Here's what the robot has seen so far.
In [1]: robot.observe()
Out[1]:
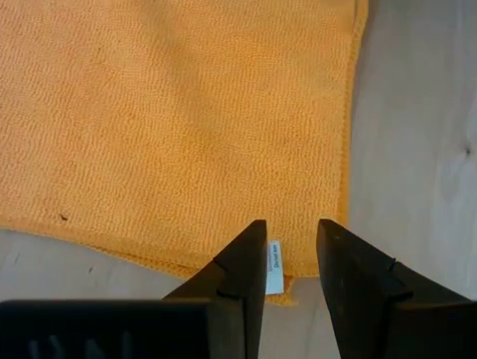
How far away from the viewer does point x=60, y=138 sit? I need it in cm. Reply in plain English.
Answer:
The camera sees point x=60, y=138 at a depth of 16.8 centimetres.
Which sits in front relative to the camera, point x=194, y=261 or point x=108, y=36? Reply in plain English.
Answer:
Between point x=194, y=261 and point x=108, y=36, the lens is nearest to point x=194, y=261.
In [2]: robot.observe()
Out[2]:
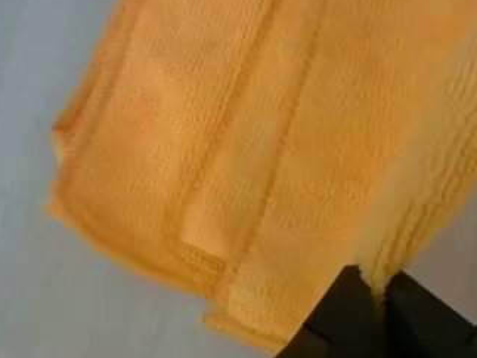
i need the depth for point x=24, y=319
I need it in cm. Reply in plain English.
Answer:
As far as I can tell, point x=24, y=319 is 19.0 centimetres from the camera.
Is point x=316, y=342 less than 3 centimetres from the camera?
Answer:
no
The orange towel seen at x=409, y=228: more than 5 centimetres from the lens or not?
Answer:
yes
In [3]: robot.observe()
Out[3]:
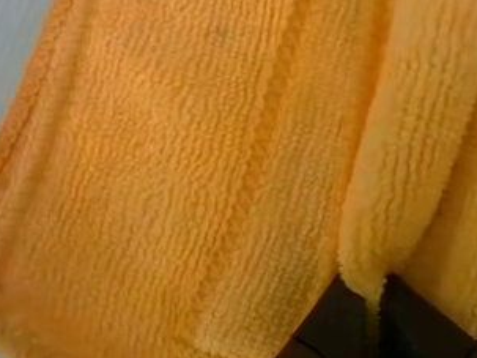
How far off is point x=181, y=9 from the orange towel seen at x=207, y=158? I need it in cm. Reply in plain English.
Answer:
As the crow flies, the orange towel seen at x=207, y=158 to point x=181, y=9 is 3.5 centimetres.
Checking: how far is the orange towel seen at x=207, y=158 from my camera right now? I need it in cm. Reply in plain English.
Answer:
The camera is separated from the orange towel seen at x=207, y=158 by 11.6 centimetres.
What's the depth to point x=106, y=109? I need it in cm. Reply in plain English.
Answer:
The camera's distance to point x=106, y=109 comes out to 12.3 centimetres.
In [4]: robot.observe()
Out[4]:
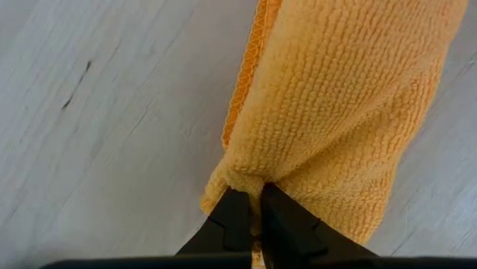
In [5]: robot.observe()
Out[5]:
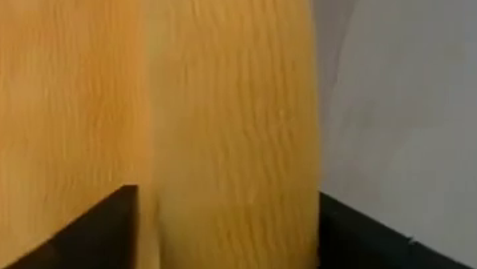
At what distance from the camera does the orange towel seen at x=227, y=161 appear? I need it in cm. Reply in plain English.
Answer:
The orange towel seen at x=227, y=161 lies at roughly 8.4 centimetres from the camera.
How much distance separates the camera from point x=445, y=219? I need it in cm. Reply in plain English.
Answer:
Point x=445, y=219 is at a depth of 14.0 centimetres.
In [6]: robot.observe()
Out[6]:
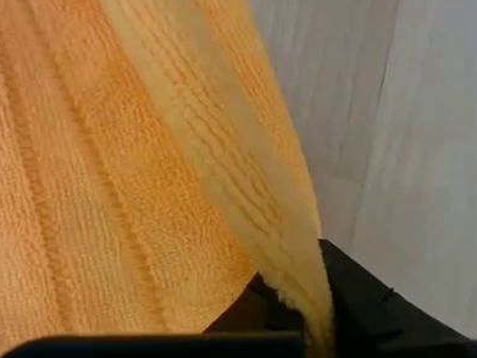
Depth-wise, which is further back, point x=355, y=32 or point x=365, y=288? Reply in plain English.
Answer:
In this photo, of point x=355, y=32 and point x=365, y=288, the more distant one is point x=355, y=32.
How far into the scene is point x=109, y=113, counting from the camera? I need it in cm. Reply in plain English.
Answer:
Along the camera's viewing axis, point x=109, y=113 is 13.0 centimetres out.
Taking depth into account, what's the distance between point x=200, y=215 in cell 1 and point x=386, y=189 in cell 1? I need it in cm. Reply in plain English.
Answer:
Measured point to point, point x=200, y=215 in cell 1 and point x=386, y=189 in cell 1 are 10.0 centimetres apart.
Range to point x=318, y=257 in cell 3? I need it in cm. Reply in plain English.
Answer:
In camera coordinates, point x=318, y=257 in cell 3 has a depth of 10.7 centimetres.
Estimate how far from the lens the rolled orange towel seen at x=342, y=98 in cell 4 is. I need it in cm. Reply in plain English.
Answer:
The distance between the lens and the rolled orange towel seen at x=342, y=98 in cell 4 is 9.7 centimetres.
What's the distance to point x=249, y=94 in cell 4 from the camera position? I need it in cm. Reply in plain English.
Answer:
The distance from the camera to point x=249, y=94 in cell 4 is 10.3 centimetres.
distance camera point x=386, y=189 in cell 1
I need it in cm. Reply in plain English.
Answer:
The photo places point x=386, y=189 in cell 1 at a depth of 16.9 centimetres.
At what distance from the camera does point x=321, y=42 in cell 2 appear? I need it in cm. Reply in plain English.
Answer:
In camera coordinates, point x=321, y=42 in cell 2 has a depth of 16.4 centimetres.
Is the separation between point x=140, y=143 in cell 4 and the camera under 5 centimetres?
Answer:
no
